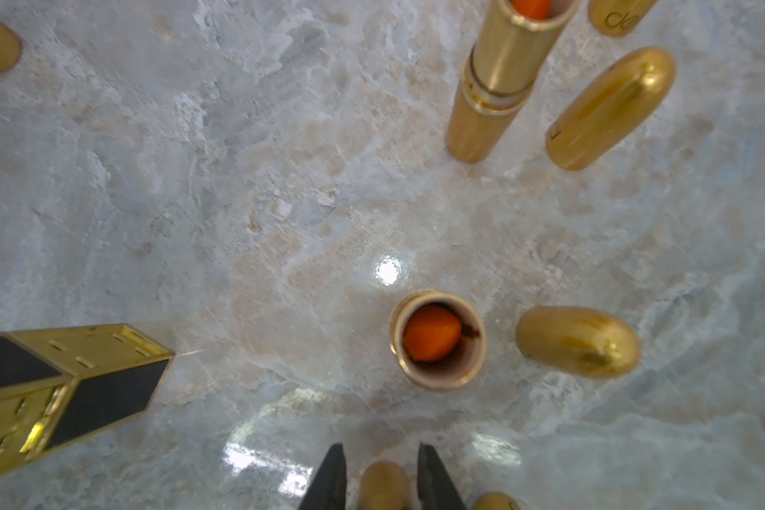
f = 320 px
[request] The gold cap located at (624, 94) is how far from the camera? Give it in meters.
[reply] The camera is 0.09 m from the gold cap located at (624, 94).
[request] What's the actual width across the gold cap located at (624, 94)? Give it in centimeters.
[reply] Close to 2 cm.
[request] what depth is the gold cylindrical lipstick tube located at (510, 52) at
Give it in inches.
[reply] 3 in from the camera.
